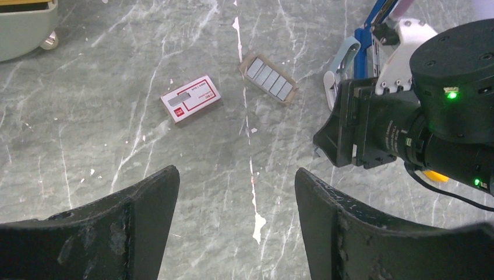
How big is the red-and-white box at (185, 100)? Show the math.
Real size ≈ 6.9 cm
Edges: (168, 110), (215, 86)
Apparent size = √((215 − 168)² + (110 − 86)²) = 53 px
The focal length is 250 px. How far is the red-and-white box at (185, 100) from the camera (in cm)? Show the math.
Distance from the camera = focal length × real size / apparent size = 250 × 6.9 / 53 = 32.5 cm
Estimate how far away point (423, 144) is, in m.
0.217
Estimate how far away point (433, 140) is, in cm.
20.7
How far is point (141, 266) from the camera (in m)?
0.097
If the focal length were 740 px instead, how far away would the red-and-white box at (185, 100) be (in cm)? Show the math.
Distance from the camera = focal length × real size / apparent size = 740 × 6.9 / 53 = 96.3 cm
